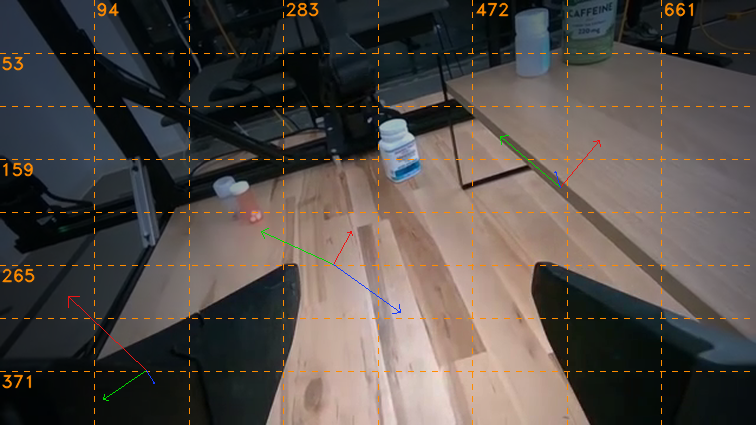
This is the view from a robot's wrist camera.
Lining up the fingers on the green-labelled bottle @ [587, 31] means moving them 189 mm to the right and 93 mm up.
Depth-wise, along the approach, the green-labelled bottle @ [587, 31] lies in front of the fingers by 319 mm.
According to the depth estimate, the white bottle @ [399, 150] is 543 mm from the camera.
